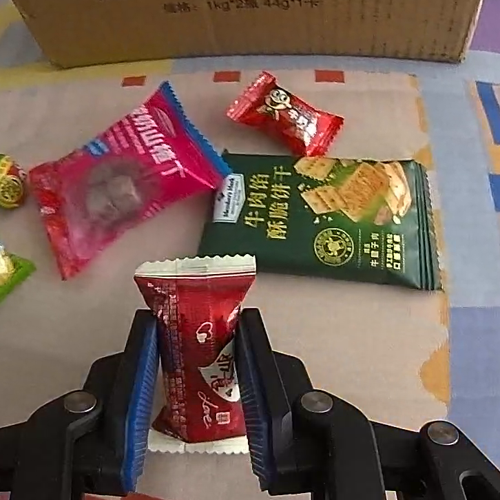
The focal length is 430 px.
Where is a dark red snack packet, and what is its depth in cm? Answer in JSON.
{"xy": [268, 107], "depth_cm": 16.5}
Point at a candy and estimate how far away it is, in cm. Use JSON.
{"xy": [149, 160], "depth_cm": 15.7}
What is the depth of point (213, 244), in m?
0.149
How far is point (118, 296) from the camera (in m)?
0.159
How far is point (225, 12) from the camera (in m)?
0.181
